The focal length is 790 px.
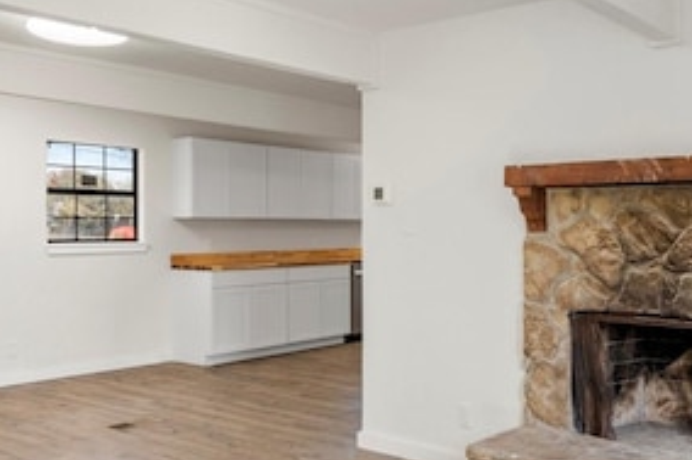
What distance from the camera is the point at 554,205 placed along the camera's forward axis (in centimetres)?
375

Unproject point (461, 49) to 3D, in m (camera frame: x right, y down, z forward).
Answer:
(0.63, -0.97, 4.25)

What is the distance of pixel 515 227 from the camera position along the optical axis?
3.99 metres

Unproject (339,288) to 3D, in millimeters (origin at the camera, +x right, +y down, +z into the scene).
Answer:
(-34, 651, 8891)

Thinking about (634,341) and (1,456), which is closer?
(634,341)

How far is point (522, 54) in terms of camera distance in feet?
13.0

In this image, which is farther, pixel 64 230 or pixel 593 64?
pixel 64 230

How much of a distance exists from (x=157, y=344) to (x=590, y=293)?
5350mm

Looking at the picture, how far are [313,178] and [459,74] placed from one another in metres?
4.76

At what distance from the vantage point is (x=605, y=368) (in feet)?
11.8

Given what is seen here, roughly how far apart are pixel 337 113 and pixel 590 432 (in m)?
4.75

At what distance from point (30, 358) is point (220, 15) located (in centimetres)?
428

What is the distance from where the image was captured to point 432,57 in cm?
440

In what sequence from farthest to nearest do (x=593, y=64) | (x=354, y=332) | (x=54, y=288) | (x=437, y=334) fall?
(x=354, y=332) → (x=54, y=288) → (x=437, y=334) → (x=593, y=64)

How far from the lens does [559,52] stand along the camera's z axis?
3.79m

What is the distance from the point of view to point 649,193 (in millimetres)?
3380

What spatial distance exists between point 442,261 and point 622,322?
114 cm

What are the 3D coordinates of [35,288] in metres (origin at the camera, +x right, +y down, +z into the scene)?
(-2.55, 0.50, 7.12)

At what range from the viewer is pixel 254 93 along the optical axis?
696cm

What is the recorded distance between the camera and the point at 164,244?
803 cm

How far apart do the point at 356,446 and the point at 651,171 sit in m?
2.50

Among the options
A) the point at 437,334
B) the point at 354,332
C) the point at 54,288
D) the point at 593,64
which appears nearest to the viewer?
the point at 593,64

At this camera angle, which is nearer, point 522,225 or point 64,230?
point 522,225
